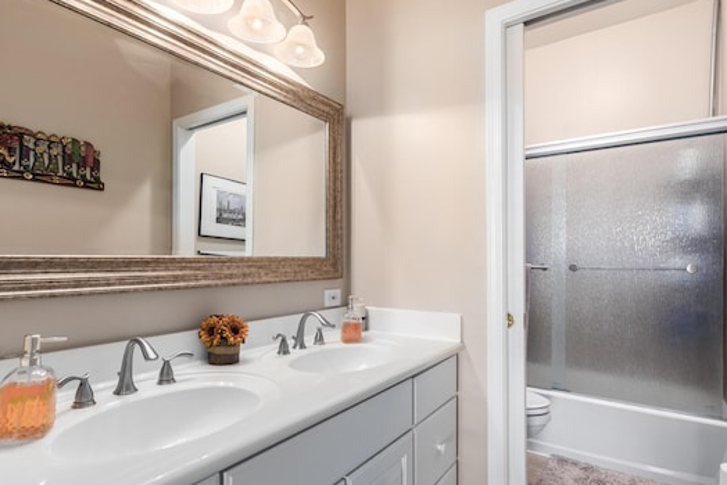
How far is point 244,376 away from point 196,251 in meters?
0.41

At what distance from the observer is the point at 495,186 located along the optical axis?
1.53 m

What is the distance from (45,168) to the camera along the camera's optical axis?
35.4 inches

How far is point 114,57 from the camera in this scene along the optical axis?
3.42 ft

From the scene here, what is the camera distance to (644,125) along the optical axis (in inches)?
108

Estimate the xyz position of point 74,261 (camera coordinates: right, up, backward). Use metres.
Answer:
(-0.67, -0.04, -0.92)

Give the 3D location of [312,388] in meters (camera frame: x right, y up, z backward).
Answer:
(-0.12, -0.35, -0.98)

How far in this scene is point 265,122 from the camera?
1.51 meters

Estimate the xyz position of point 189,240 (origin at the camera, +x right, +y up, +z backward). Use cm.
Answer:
(-52, 1, -121)

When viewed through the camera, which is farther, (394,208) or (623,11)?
(623,11)

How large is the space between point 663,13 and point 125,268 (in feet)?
10.8

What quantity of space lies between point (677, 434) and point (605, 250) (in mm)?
1041

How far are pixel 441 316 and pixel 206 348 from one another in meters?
0.89

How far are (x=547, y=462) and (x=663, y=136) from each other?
1950 millimetres

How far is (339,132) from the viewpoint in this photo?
72.0 inches

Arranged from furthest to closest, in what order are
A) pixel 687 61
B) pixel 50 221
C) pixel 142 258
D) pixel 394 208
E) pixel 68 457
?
1. pixel 687 61
2. pixel 394 208
3. pixel 142 258
4. pixel 50 221
5. pixel 68 457

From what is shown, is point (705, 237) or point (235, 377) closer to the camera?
point (235, 377)

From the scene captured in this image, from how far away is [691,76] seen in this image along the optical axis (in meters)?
2.65

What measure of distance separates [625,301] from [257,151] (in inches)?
92.3

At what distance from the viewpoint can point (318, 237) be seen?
5.67ft

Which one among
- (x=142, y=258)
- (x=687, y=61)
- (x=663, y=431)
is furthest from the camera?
(x=687, y=61)

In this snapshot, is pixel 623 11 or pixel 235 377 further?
pixel 623 11

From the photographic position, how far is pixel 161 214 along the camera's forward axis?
1.13 meters
